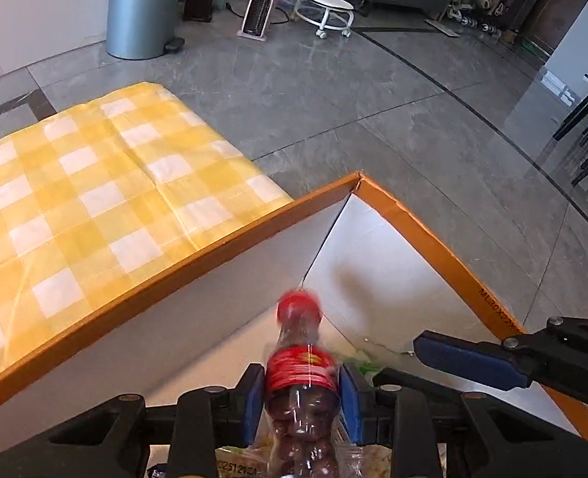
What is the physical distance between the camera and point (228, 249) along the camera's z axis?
5.32 inches

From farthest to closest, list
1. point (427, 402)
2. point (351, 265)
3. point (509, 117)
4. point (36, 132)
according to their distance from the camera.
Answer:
1. point (509, 117)
2. point (36, 132)
3. point (351, 265)
4. point (427, 402)

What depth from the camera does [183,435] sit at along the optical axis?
7.3 cm

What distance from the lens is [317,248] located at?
0.737ft

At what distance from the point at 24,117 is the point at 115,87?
290 millimetres

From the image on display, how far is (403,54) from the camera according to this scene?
72.60 inches

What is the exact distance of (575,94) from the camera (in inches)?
114.39

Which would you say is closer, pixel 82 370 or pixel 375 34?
pixel 82 370

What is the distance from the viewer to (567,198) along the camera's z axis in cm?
147.8

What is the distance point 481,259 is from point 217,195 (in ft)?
3.023

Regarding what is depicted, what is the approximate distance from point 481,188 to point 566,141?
1.414m

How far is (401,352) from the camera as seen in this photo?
224mm

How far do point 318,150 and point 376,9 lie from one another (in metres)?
1.902

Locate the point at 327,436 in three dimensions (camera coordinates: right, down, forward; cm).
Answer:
(1.1, 6.4, 11.5)

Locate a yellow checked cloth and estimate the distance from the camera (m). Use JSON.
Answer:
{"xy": [44, 224], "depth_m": 0.234}

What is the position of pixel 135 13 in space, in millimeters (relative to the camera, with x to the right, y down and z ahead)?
(-501, -726, 1016)

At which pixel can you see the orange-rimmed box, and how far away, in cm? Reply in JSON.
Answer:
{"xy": [148, 297], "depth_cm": 11.5}

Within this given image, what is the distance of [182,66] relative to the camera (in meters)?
1.178

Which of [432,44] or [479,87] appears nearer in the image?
[479,87]
